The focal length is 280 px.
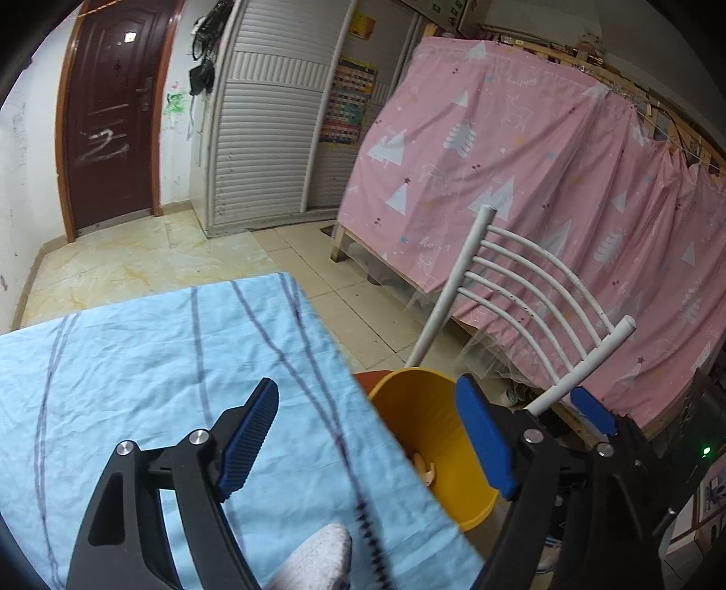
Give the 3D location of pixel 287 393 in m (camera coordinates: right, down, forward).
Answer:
(-0.057, 0.062, 0.194)

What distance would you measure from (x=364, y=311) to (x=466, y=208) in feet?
2.426

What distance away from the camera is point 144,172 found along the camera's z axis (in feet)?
4.671

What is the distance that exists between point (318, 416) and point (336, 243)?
1595 millimetres

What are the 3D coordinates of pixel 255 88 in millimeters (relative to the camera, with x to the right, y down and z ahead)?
(-629, -1280, 1145)

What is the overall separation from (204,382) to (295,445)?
8.3cm

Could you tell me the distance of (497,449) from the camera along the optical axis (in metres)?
0.072

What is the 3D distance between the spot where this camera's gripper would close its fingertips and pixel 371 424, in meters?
0.082

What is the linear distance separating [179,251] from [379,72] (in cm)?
193.2

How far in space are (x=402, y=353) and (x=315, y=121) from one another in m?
1.583

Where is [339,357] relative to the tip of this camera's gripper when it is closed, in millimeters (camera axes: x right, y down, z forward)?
(-21, 6, 104)

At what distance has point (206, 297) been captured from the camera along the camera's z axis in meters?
0.240

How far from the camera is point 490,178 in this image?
1024 mm

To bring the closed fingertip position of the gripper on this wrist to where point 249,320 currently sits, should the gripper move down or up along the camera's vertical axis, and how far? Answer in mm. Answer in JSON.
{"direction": "up", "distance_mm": 25}

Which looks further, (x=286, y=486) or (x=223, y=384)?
(x=223, y=384)

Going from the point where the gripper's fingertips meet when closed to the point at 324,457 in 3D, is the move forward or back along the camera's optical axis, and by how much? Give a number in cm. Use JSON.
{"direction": "forward", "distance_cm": 3.5}

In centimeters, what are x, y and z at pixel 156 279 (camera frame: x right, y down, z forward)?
(-115.0, -16.5, 122.7)

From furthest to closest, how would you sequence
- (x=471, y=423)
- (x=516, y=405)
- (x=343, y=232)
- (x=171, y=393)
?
(x=343, y=232)
(x=516, y=405)
(x=171, y=393)
(x=471, y=423)

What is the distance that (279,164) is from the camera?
1.631 metres

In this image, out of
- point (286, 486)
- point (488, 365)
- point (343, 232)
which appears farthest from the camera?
point (343, 232)

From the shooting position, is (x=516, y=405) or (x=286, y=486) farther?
(x=516, y=405)

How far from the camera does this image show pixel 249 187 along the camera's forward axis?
160.0cm

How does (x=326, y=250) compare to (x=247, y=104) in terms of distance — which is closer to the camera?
(x=247, y=104)

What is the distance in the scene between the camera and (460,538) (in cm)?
13.7

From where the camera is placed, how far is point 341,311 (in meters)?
1.442

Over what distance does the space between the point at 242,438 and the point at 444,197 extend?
4.192 ft

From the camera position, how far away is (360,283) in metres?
1.660
